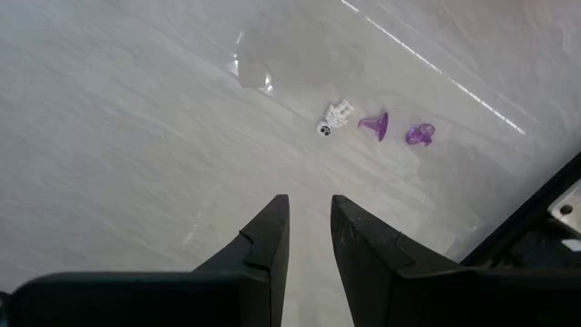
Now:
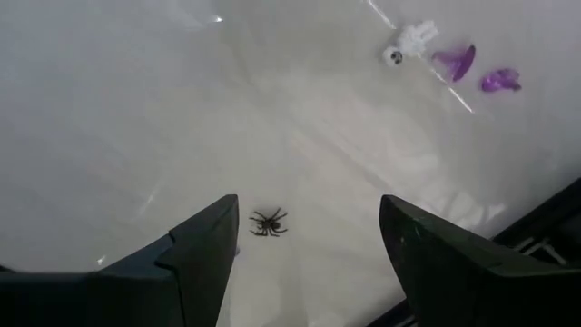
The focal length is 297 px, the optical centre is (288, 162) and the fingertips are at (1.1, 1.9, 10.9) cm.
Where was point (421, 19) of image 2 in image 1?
[340, 100]
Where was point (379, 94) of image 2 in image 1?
[321, 156]
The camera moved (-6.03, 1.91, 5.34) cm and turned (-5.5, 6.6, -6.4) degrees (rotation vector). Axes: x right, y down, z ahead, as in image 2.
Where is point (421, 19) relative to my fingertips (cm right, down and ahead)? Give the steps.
Match in image 1: (340, 100)
Lens distortion: small
Corrected for the turn = (340, 100) rotated by (5.5, -6.6, 6.4) degrees = (314, 75)
Parallax in x = 314 − 421 = -107 px
Pixels from centre = 314 − 288 = 26 px
Depth = (focal length × move right − pixels from centre × move ahead) ÷ parallax = (297 × (-6.03) − 26 × 5.34) ÷ (-107) = (-1790.91 − 138.84) ÷ (-107) = -1929.75 ÷ (-107) = 18.0 cm
Right of the camera ≈ 8.2 cm
Down from the camera ≈ -8.8 cm
From the fingertips = (right, down, depth) − fingertips = (8.2, -8.8, 18.0) − (1.1, 1.9, 10.9) = (7.1, -10.7, 7.1) cm
Would closing now pinch that exact spot? no
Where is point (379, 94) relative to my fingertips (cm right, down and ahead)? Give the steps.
Match in image 1: (321, 156)
Lens distortion: small
Corrected for the turn = (321, 156) rotated by (5.5, -6.6, 6.4) degrees = (289, 129)
Parallax in x = 289 − 379 = -90 px
Pixels from centre = 289 − 288 = 1 px
Depth = (focal length × move right − pixels from centre × move ahead) ÷ parallax = (297 × (-6.03) − 1 × 5.34) ÷ (-90) = (-1790.91 − 5.34) ÷ (-90) = -1796.25 ÷ (-90) = 20.0 cm
Right of the camera = (x − centre x) × depth ÷ focal length = (379 − 288) × 20.0 ÷ 297 = 6.1 cm
Down from the camera = (y − centre y) × depth ÷ focal length = (94 − 162) × 20.0 ÷ 297 = -4.6 cm
From the fingertips = (right, down, depth) − fingertips = (6.1, -4.6, 20.0) − (1.1, 1.9, 10.9) = (5.0, -6.5, 9.1) cm
Would closing now pinch that exact spot? no
